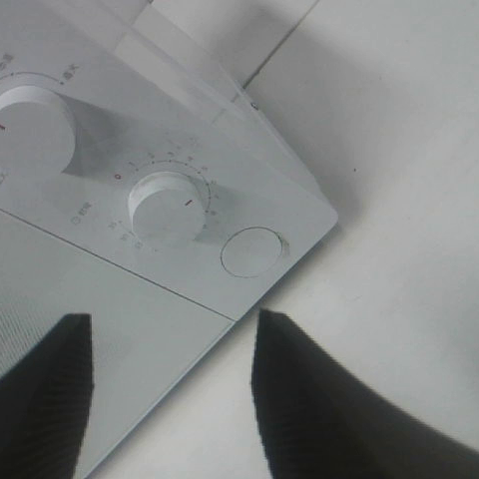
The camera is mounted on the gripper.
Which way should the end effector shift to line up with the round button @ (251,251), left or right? In the photo, the round button @ (251,251) is found to the right of the gripper.
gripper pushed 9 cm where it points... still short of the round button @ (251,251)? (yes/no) Yes.
